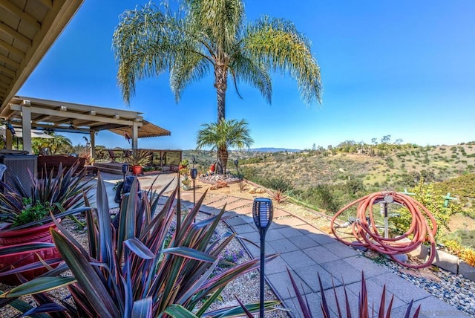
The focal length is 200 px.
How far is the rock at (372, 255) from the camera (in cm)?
272.1
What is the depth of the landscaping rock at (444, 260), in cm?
254.3
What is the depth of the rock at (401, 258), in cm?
264.3
